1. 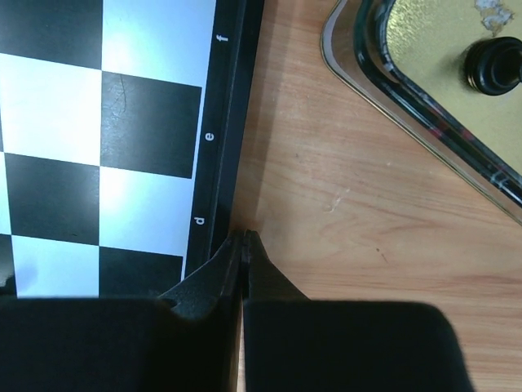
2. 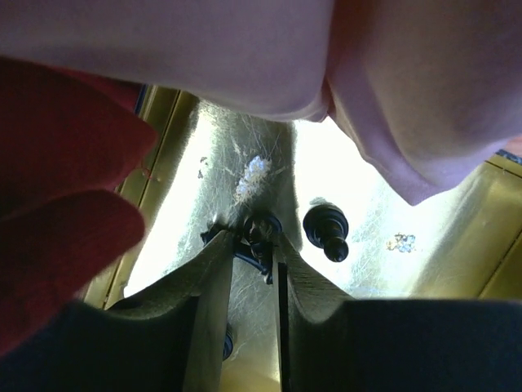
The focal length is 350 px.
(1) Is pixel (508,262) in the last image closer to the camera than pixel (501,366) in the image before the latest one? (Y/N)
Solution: Y
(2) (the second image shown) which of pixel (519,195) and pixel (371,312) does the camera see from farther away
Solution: pixel (519,195)
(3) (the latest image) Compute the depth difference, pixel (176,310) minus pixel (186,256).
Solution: approx. -10.1 centimeters
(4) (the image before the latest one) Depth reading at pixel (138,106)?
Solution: approx. 12.0 centimeters
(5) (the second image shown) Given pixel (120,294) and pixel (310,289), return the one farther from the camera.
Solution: pixel (120,294)
